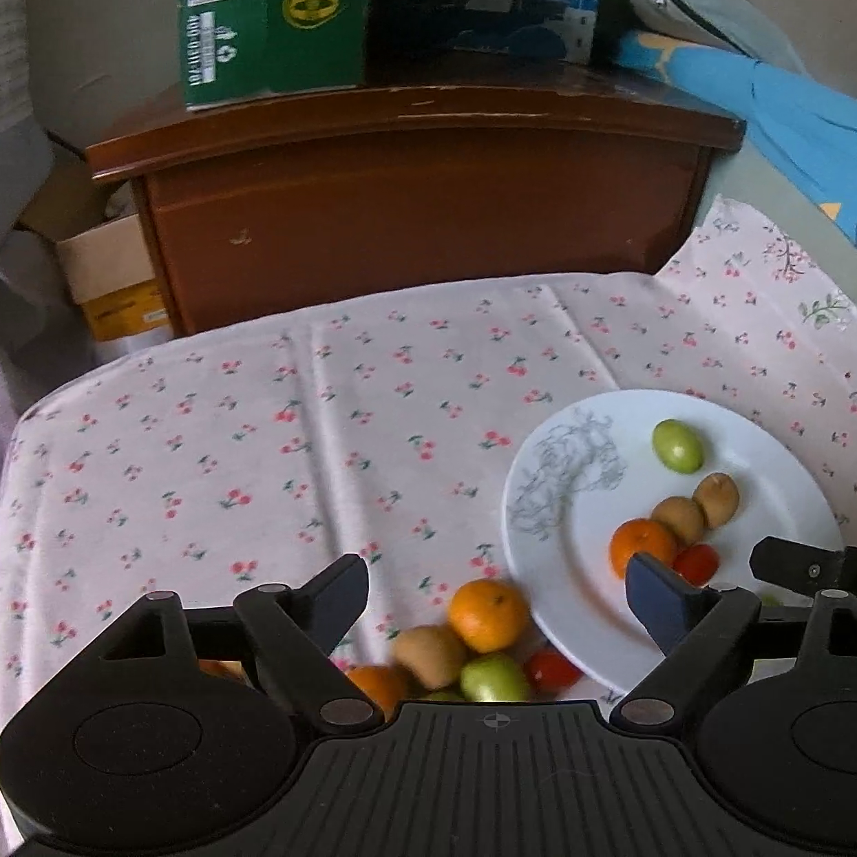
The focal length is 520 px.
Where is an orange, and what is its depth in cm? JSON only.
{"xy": [488, 612], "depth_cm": 21.1}
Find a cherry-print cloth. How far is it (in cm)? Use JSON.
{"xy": [208, 467], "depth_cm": 27.1}
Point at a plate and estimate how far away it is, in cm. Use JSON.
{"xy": [587, 473], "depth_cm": 29.0}
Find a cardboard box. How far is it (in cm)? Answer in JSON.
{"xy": [262, 29], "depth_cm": 20.3}
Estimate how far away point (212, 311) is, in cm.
34.2
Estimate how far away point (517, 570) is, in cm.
23.4
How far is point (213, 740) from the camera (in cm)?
4.9
